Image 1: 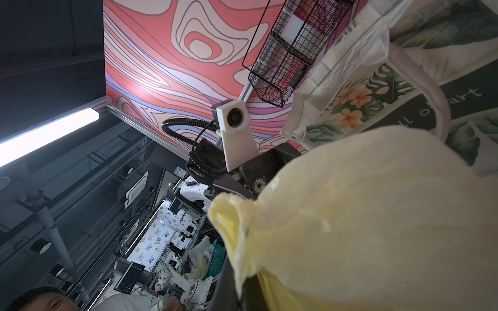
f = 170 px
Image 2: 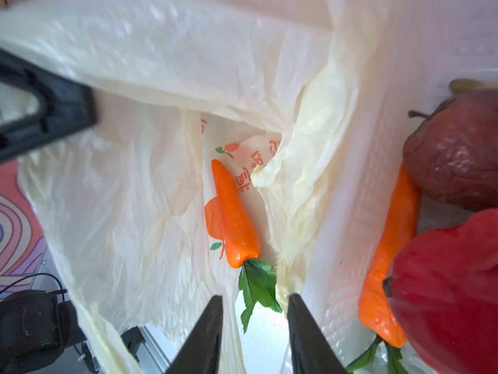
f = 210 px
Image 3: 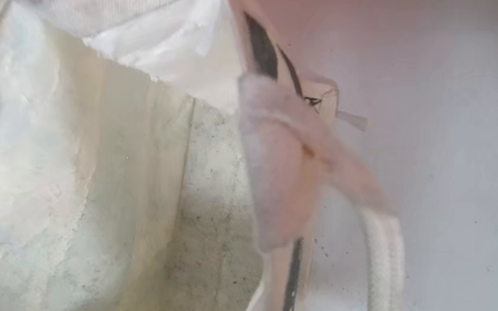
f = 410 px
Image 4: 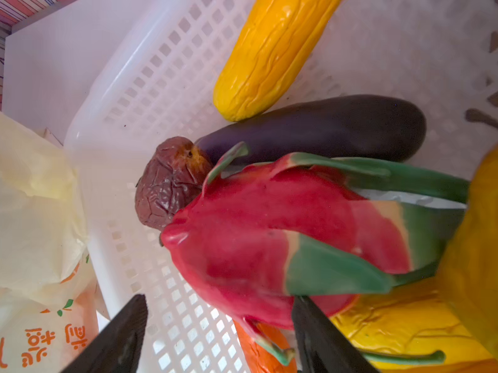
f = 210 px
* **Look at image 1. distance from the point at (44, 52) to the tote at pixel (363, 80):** 131 inches
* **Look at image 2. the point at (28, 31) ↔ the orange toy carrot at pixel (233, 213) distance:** 8 inches
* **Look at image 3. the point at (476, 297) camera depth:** 12 inches
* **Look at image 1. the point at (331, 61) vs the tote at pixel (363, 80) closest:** the tote at pixel (363, 80)
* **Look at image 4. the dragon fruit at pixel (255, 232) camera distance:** 4 inches
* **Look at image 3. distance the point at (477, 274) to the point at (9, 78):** 12 inches
